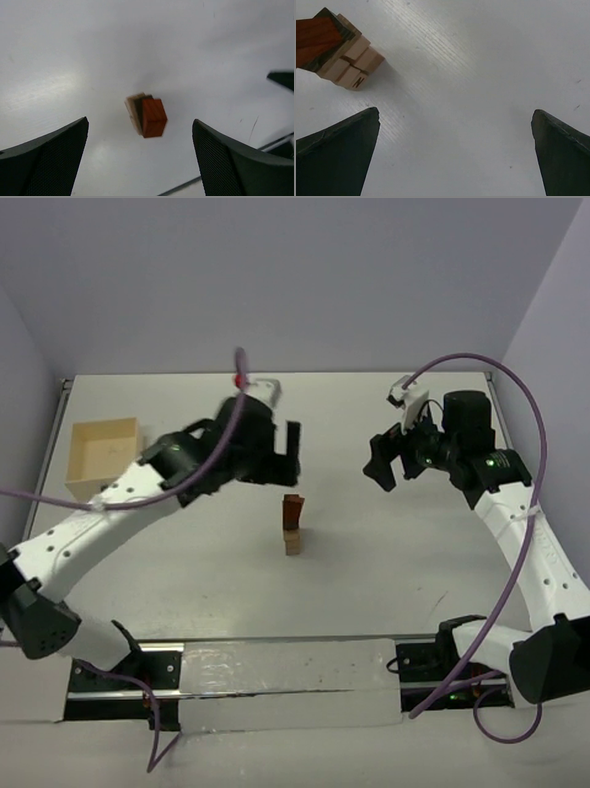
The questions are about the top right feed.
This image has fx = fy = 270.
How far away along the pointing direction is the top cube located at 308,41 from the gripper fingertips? 10.5 cm
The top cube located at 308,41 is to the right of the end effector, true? no
